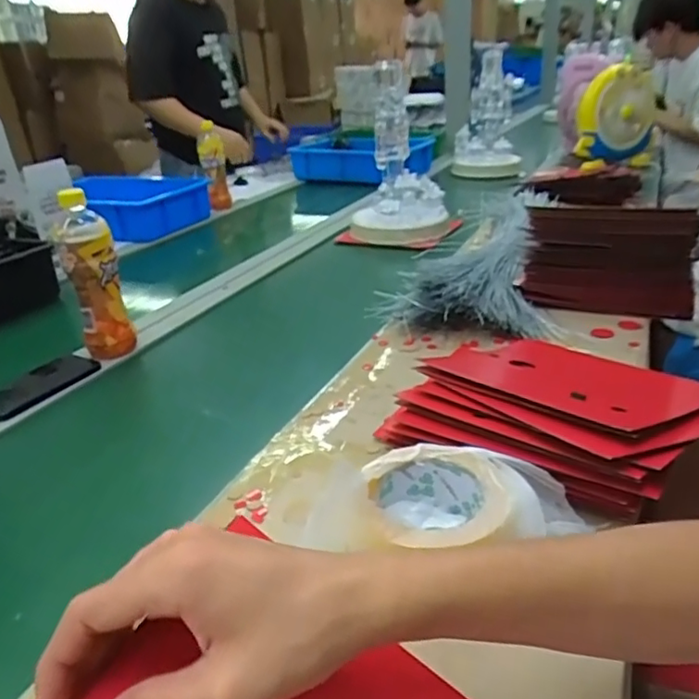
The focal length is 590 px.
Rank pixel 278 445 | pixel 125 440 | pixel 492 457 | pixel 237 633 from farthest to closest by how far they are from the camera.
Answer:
pixel 125 440
pixel 278 445
pixel 492 457
pixel 237 633

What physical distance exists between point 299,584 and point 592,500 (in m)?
0.294

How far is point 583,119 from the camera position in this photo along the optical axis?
170.6 centimetres

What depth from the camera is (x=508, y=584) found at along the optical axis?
0.839ft

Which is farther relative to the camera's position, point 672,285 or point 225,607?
point 672,285

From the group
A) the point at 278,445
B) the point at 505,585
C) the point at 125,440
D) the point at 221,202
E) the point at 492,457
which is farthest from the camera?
the point at 221,202

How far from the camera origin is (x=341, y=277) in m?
1.276

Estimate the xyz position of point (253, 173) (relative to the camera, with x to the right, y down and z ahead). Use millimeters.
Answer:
(-328, -602, 2042)

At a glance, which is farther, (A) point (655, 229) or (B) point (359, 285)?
(B) point (359, 285)

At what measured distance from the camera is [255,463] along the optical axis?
22.61 inches

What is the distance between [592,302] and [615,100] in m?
1.173

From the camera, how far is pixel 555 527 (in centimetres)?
42.7

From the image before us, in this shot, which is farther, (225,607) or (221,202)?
(221,202)

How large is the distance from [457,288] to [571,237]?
0.180 m

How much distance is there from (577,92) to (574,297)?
1412 mm

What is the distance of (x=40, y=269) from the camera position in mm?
972

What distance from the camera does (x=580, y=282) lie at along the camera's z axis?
814mm

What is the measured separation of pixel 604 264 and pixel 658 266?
0.225 feet

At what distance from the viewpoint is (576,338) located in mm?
753

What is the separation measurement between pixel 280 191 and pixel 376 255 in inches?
27.78

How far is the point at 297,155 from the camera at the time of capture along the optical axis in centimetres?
203.0

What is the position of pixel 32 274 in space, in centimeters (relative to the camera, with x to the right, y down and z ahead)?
(-51.0, -12.1, 96.8)

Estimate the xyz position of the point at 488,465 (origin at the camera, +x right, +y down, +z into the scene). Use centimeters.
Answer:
(10.6, 8.8, 44.3)
